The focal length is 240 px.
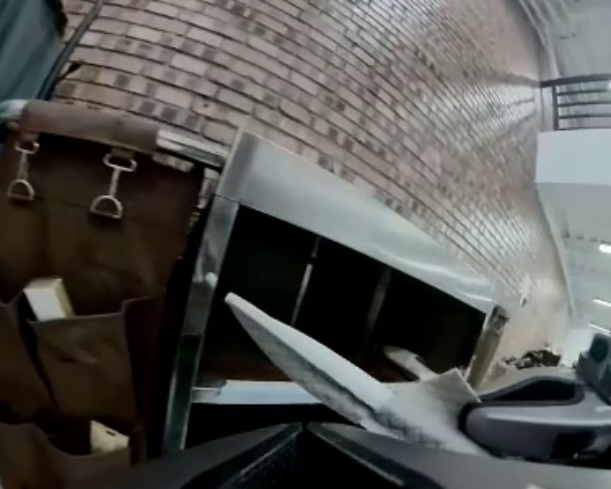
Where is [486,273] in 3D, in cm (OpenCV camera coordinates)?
(133.8, 14.7, 161.1)

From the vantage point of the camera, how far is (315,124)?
0.90 meters

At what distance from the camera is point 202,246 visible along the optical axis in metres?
0.25

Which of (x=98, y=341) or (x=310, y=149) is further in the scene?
(x=310, y=149)

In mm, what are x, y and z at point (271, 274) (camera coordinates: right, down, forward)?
(-104, 90, 746)

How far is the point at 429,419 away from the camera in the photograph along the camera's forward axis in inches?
4.70

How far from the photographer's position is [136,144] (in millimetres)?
215

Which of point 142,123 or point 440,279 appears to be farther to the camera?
point 440,279

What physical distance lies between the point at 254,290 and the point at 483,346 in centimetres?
74.7

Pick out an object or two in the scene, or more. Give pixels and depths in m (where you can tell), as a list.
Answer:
- slipper (313,370)
- brown pocket organizer (77,273): 0.206 m
- cart (329,207): 0.317 m

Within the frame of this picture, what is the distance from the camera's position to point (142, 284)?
0.791 feet

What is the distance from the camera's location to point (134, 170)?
22.5 centimetres

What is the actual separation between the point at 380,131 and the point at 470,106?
89.8cm

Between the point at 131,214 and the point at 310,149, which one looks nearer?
the point at 131,214

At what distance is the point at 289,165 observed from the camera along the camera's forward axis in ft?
0.95

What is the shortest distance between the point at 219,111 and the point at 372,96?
63.7 centimetres

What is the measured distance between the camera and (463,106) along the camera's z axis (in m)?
1.35

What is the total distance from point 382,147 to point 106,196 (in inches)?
41.05
